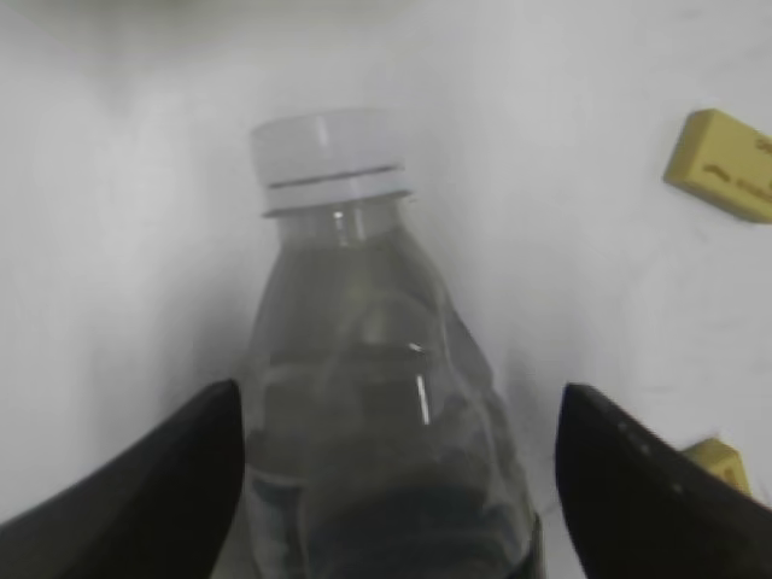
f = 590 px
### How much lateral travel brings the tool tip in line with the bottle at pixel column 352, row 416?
Should be 1.0cm left.

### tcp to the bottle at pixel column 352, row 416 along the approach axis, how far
Approx. 1.4cm.

